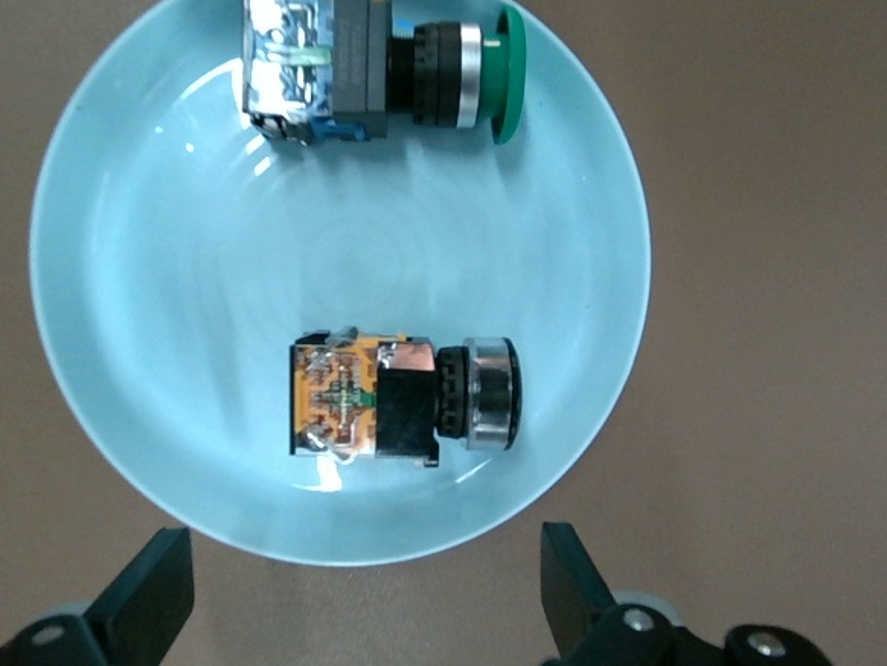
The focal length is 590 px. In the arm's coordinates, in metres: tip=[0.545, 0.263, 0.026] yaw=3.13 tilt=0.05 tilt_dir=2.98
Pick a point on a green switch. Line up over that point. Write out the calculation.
Green switch: pixel (374, 66)
Going straight down, the gripper lands at: (371, 495)
Gap right in the image ≈ 0.005 m
Gap up in the image ≈ 0.129 m
Image right, in the arm's axes = (cos(yaw), sin(yaw)) = (cos(3.13), sin(3.13)) = (-1.000, 0.012)
Image up, in the arm's axes = (-sin(yaw), cos(yaw)) = (-0.012, -1.000)
Move = gap right × image right + gap up × image up = 0.005 × (-1.000, 0.012) + 0.129 × (-0.012, -1.000) = (-0.007, -0.129) m
Target = tip + move = (0.545, 0.263) + (-0.007, -0.129) = (0.538, 0.134) m
Length of the move = √((-0.007)² + (-0.129)²) = 0.129 m
Lined up to begin with (within 0.02 m)? 0.129 ≥ 0.02, so no
